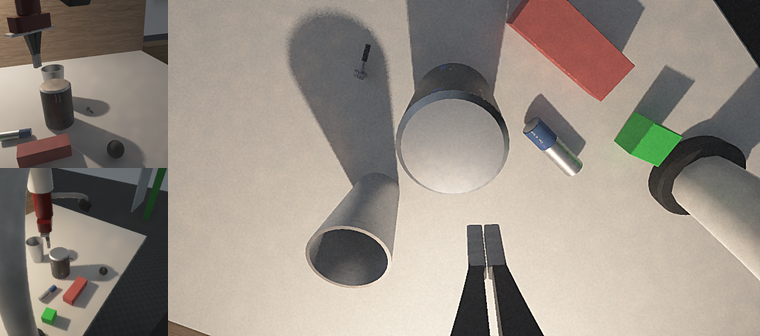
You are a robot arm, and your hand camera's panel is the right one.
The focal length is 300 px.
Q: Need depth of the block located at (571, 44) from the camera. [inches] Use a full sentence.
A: The distance from the camera to the block located at (571, 44) is 9.3 inches.
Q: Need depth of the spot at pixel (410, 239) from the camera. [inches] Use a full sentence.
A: The distance from the camera to the spot at pixel (410, 239) is 14.4 inches.
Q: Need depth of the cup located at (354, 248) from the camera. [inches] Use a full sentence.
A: The distance from the camera to the cup located at (354, 248) is 11.3 inches.
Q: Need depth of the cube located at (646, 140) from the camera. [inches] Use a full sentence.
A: The distance from the camera to the cube located at (646, 140) is 10.7 inches.
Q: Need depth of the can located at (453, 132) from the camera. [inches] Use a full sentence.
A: The distance from the camera to the can located at (453, 132) is 7.2 inches.
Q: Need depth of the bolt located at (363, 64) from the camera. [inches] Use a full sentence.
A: The distance from the camera to the bolt located at (363, 64) is 10.2 inches.
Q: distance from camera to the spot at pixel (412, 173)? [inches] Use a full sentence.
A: The depth of the spot at pixel (412, 173) is 7.8 inches.
